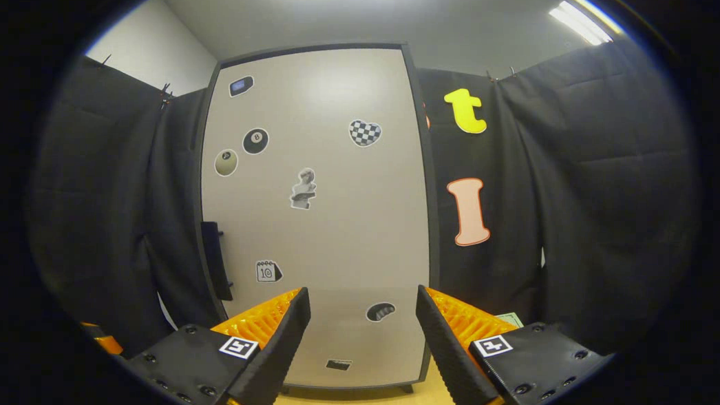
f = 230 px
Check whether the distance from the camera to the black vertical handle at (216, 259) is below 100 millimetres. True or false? False
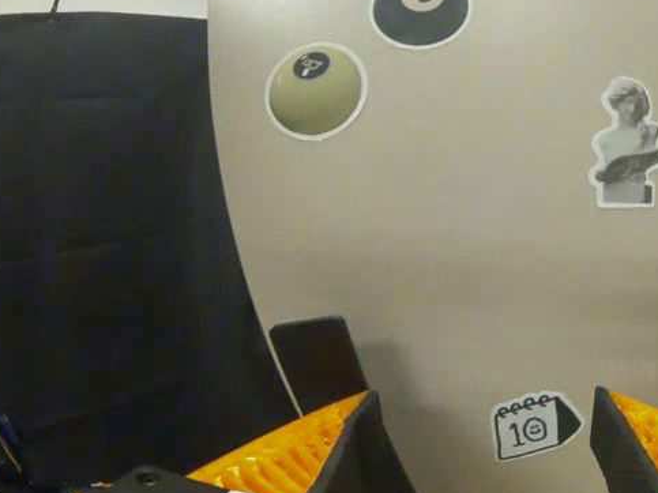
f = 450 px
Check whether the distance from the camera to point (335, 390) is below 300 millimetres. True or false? True
